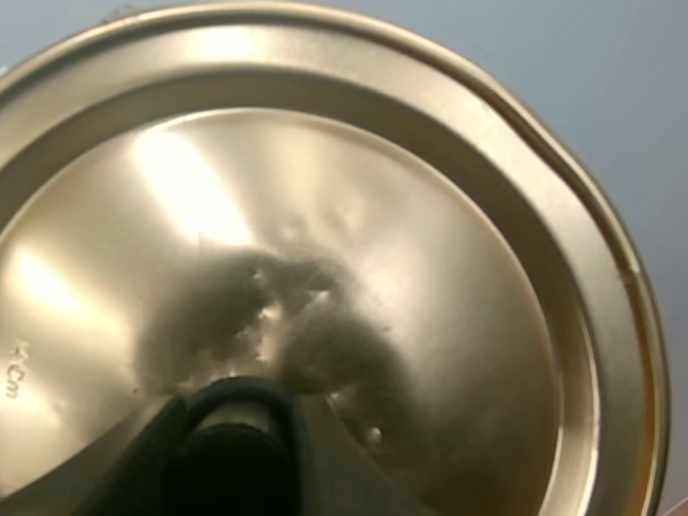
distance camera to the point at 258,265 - 148mm
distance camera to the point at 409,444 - 150mm
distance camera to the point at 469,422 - 152mm
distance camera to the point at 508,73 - 370mm
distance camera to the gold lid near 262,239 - 148mm
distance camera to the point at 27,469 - 147mm
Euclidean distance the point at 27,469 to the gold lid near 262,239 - 83mm
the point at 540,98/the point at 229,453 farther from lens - The point at 540,98
